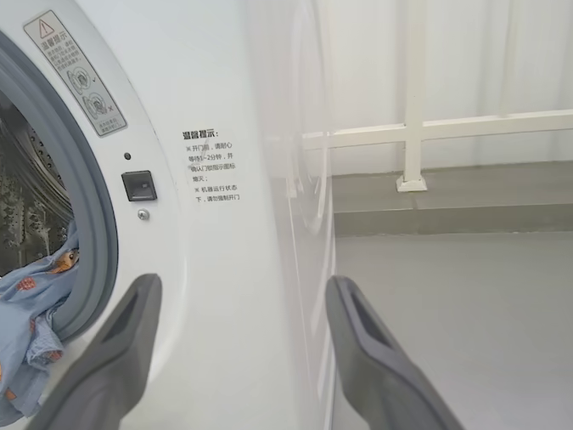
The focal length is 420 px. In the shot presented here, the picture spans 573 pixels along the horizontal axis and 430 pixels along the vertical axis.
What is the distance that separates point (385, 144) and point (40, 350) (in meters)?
1.08

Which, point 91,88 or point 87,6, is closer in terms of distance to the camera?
point 87,6

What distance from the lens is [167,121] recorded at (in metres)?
0.25

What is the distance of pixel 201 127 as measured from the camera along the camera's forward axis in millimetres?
247

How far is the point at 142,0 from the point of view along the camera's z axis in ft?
0.73

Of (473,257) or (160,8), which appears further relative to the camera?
(473,257)

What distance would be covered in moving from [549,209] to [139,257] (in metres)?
1.03

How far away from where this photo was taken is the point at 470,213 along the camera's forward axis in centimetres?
108.1

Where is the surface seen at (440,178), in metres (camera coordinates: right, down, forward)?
(0.437, -0.103, 1.269)

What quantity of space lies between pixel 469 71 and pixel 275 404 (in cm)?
102.4

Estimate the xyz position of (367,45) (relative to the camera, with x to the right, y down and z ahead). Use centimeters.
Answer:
(19.9, -42.2, 111.1)

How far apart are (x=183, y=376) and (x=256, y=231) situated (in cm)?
16.1

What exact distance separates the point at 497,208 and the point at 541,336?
392mm

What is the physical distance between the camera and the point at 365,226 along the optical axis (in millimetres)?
1142

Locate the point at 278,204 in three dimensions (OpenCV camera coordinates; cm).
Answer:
(-0.6, -0.7, 28.0)

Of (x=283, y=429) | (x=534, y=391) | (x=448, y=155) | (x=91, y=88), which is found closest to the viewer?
(x=91, y=88)

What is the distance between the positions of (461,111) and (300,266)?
3.142 ft

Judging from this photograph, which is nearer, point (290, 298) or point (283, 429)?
point (290, 298)

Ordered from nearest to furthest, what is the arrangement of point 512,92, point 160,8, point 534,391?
1. point 160,8
2. point 534,391
3. point 512,92

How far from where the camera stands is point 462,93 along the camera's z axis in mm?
1128

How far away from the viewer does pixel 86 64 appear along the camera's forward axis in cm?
25.9

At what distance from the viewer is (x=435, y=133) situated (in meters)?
1.16

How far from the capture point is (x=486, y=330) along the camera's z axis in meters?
0.78
